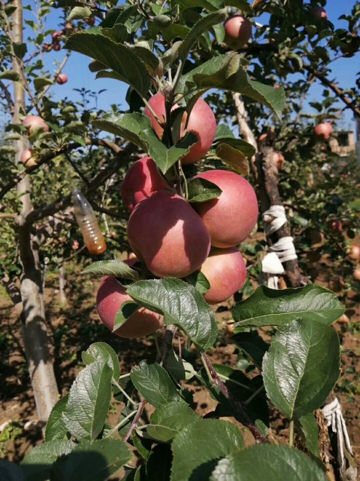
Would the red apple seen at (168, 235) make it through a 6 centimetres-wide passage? no
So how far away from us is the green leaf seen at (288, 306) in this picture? 39.6 centimetres
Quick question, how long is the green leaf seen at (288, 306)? 9.6 centimetres
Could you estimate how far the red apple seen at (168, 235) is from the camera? 39.2 centimetres
